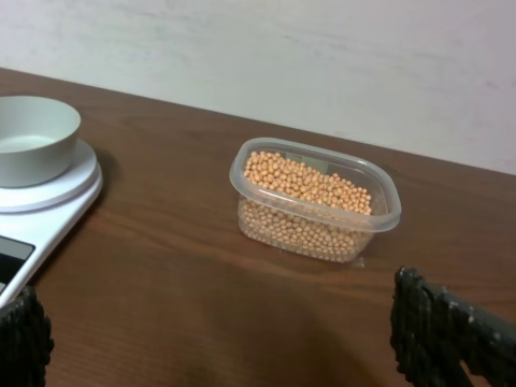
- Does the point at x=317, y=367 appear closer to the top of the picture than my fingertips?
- no
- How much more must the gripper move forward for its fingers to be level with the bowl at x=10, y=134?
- approximately 29.8 cm
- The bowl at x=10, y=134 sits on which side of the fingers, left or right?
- left
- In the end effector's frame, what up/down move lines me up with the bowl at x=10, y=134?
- 3.0 cm down
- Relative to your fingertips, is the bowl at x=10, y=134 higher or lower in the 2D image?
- higher
